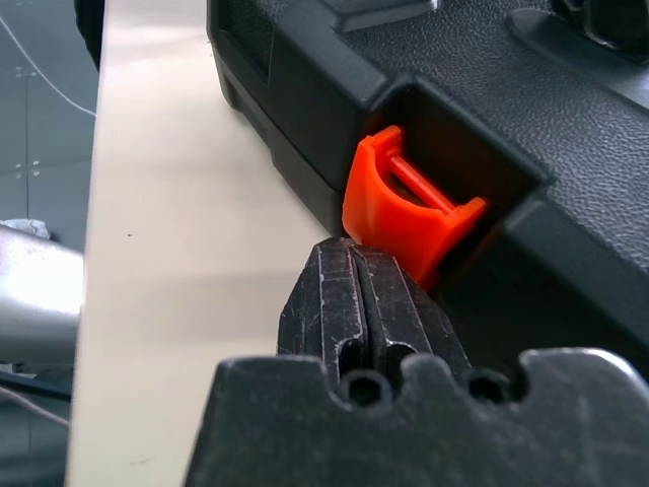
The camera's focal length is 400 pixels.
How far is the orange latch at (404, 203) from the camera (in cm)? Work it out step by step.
Actual span ~ 2.9 cm
Edge pixels: (352, 166), (459, 242)
Apparent span = sqrt((459 - 352)**2 + (242 - 166)**2) = 131 px
Depth = focal length * actual span / apparent span = 400 * 2.9 / 131 = 8.9 cm
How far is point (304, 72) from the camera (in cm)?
9.8
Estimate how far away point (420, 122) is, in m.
0.09
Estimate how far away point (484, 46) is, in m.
0.10
